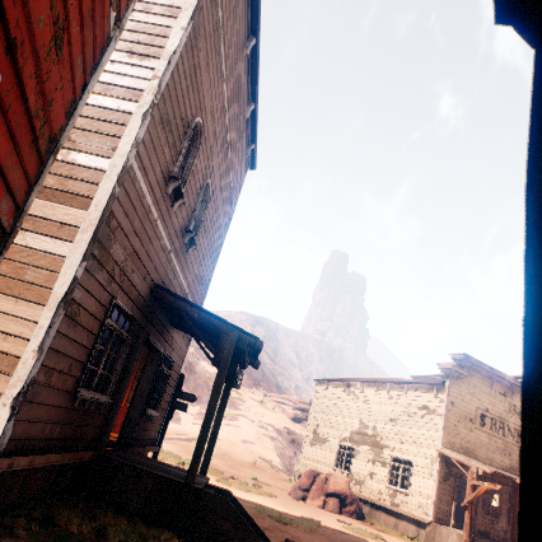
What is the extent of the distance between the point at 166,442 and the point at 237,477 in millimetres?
10090

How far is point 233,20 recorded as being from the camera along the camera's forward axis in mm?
8850

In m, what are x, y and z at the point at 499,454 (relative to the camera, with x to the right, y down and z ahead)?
(11.40, 9.34, 21.34)

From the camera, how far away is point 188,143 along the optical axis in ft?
26.3

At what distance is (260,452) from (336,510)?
14615 millimetres

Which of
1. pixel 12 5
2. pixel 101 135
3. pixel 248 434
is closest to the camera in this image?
pixel 12 5

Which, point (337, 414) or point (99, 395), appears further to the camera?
point (337, 414)

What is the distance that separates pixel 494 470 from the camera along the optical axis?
57.0 ft

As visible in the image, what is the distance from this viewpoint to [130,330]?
7146mm

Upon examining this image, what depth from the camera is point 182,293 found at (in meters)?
10.1

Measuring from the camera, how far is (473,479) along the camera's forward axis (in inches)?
645

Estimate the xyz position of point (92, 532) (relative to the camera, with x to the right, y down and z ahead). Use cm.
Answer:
(-225, 328, 472)

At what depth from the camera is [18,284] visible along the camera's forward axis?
4.62m

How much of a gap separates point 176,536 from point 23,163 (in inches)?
227

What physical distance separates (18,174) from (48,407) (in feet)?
11.1

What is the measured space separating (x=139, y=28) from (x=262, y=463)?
3084 cm

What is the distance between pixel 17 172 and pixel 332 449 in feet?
83.2

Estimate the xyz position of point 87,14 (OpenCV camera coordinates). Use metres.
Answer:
(-1.36, -1.87, 2.97)

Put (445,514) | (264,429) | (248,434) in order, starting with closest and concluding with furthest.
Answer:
(445,514), (248,434), (264,429)

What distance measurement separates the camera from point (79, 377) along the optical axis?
17.9 feet

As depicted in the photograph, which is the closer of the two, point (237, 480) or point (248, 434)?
point (237, 480)

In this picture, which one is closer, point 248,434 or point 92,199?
point 92,199

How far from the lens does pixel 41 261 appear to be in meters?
4.74
